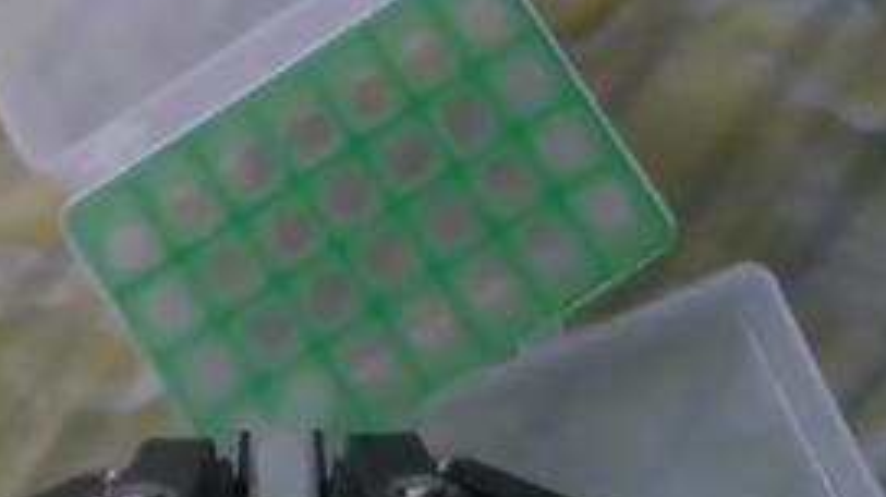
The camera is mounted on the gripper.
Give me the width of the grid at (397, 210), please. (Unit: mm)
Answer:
83 mm.
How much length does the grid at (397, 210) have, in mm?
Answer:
120 mm.
